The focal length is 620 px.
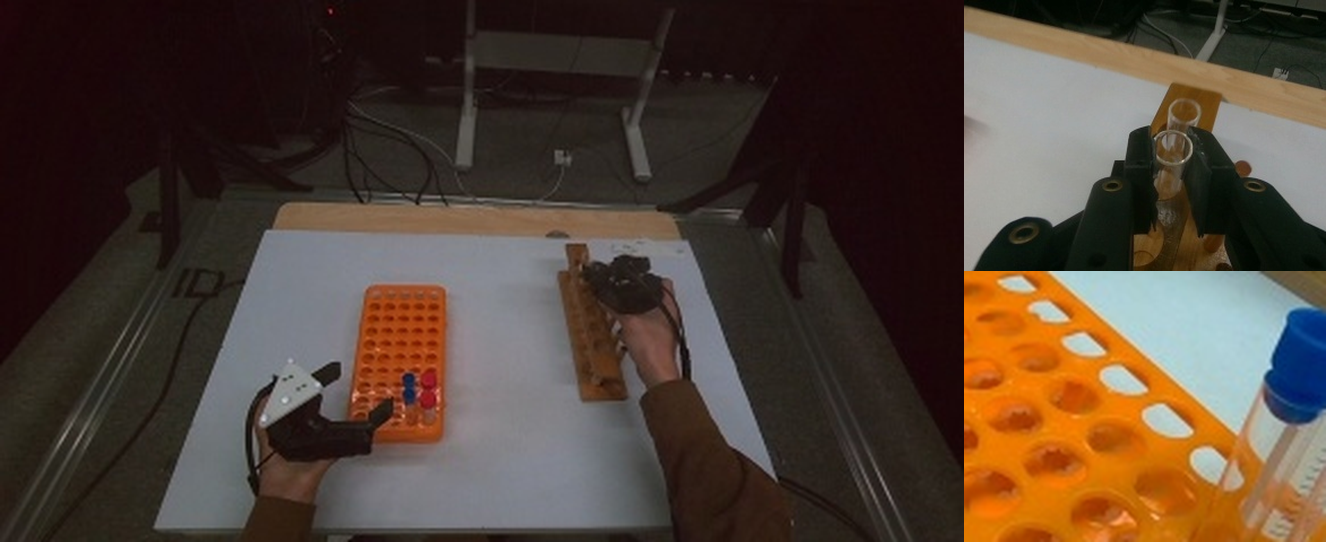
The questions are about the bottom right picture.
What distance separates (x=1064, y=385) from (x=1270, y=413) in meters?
0.089

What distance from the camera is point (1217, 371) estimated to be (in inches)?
12.50

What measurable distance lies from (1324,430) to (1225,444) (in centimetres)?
5.5

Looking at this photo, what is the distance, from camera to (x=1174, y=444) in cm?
19.1

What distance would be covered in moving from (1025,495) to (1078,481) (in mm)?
18

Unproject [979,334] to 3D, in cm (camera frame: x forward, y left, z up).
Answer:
(20.8, 5.8, 2.5)

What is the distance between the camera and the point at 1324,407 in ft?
0.418

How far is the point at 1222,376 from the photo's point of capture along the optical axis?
31.4 cm

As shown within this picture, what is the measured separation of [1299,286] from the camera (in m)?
0.404

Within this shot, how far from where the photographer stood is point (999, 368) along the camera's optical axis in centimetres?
19.8

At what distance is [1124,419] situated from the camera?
0.193 m

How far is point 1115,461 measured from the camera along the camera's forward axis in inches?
7.02

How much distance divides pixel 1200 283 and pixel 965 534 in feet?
0.907

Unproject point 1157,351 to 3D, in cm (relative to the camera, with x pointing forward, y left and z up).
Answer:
(31.7, -0.6, 2.8)

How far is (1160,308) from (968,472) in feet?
0.692

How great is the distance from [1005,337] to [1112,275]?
0.169 metres

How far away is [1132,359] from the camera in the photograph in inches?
8.69

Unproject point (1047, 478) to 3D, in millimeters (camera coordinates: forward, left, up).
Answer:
(173, 28, -20)
